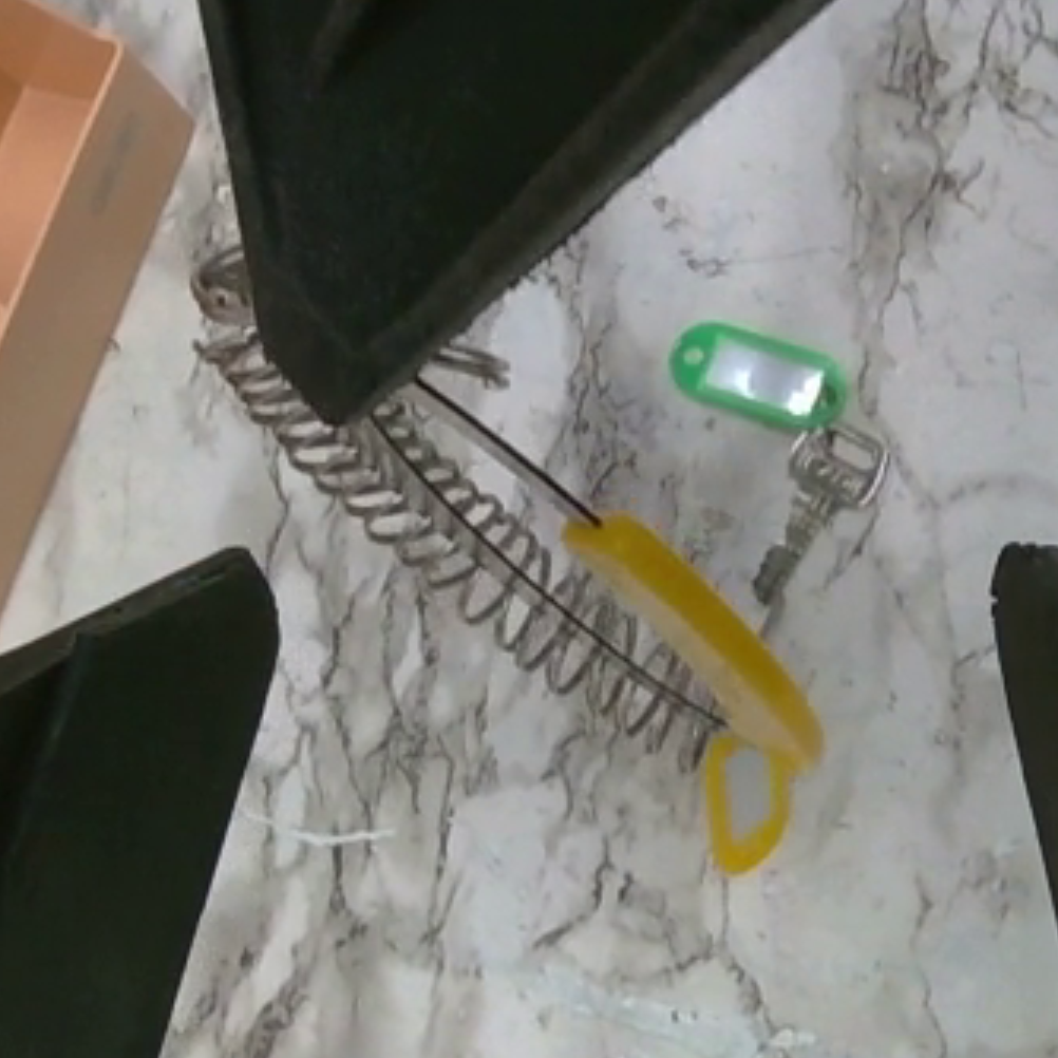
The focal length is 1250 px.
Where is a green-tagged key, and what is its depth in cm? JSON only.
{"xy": [749, 372], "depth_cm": 33.6}
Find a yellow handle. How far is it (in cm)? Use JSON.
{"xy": [733, 853], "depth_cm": 30.1}
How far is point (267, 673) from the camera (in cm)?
14.6
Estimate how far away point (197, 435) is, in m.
0.350
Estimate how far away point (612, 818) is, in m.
0.308
